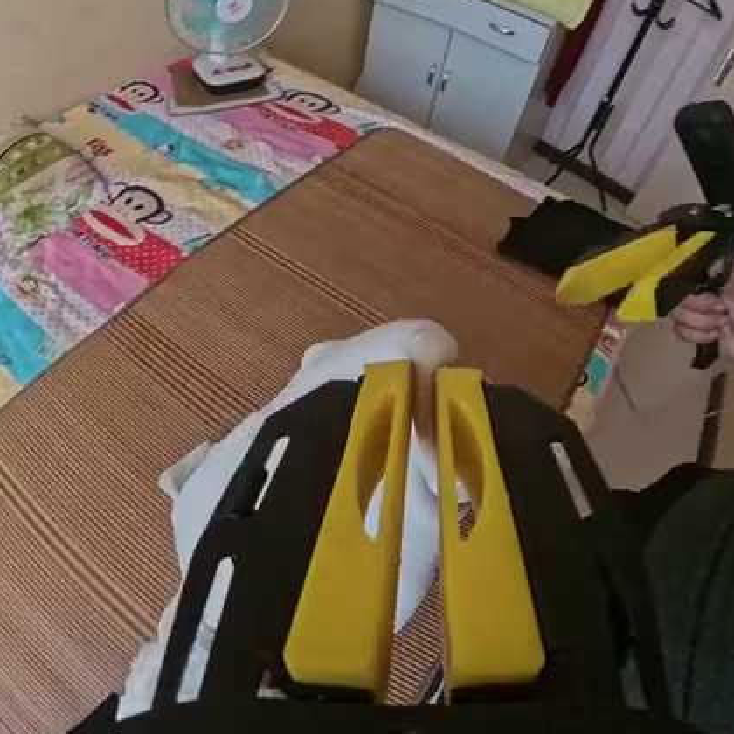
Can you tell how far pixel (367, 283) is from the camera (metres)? 1.056 m
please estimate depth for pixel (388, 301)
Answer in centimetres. 103.4 cm
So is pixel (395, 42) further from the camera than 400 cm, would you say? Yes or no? no
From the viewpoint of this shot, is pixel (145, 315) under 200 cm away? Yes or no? yes
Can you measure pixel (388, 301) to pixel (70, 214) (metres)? 0.812 m
